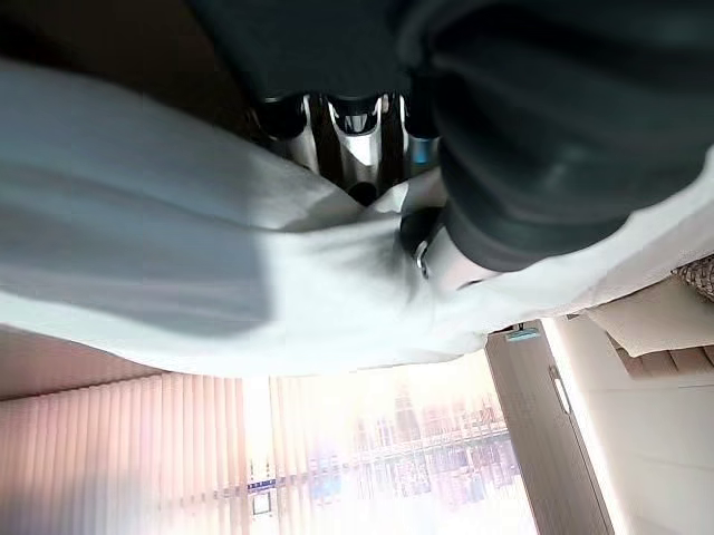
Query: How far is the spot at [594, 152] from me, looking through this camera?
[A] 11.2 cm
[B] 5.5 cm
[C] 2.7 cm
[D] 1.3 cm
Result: A
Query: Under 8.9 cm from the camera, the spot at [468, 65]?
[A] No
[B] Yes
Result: A
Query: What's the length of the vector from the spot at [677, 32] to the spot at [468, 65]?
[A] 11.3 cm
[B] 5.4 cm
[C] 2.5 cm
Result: B
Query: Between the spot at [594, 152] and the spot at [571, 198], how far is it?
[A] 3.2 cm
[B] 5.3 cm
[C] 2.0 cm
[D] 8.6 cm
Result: C
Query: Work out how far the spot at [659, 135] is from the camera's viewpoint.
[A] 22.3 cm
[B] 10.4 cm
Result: B
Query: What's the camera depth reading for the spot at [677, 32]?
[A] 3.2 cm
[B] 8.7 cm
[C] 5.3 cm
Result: B
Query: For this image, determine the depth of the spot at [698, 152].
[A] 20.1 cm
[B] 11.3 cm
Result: B
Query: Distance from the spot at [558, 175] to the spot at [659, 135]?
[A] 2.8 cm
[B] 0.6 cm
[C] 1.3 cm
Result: A
